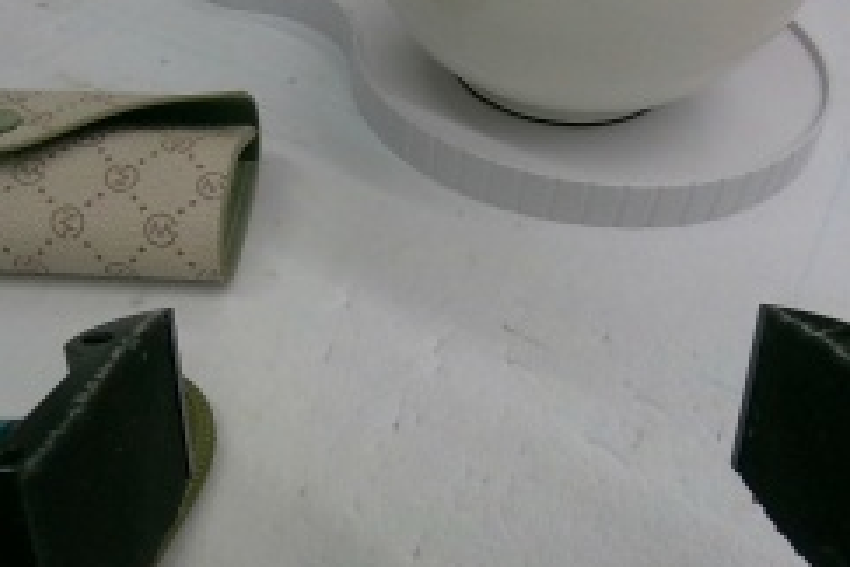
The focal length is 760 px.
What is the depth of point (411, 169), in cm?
24.5
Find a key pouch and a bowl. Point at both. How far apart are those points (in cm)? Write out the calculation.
Key pouch: pixel (75, 183), depth ≈ 19.3 cm
Bowl: pixel (578, 50), depth ≈ 19.9 cm
Offset across the image ≈ 13.5 cm
Depth offset = 19.9 − 19.3 = 0.6 cm
Straight-line distance = √(offset across the image² + depth offset²) = √(13.5² + 0.6²) = 13.5 cm
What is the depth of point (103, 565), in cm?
8.7
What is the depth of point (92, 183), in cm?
19.3
